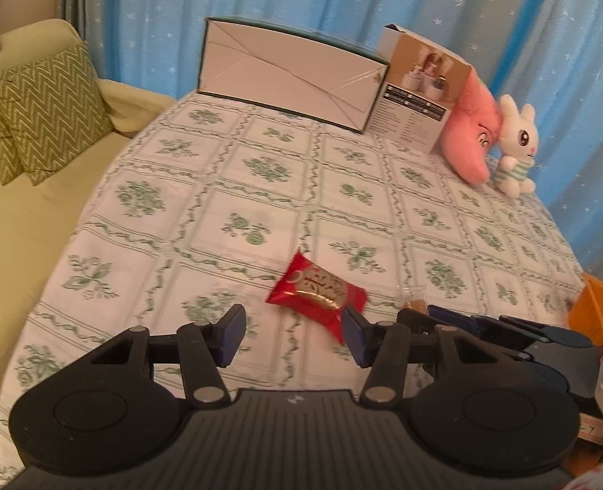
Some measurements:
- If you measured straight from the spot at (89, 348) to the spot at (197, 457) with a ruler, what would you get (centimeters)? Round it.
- 16 cm
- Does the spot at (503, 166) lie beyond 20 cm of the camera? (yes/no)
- yes
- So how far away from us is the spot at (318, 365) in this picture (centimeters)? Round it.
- About 18 cm.
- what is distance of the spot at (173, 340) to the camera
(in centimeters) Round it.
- The depth is 9 cm.
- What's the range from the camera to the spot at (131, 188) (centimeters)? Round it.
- 23 cm or so.
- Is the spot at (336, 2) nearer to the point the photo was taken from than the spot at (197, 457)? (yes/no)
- no
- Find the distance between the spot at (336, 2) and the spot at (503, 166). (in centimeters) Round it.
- approx 57 cm
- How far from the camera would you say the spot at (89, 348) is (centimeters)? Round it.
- That's 14 cm.
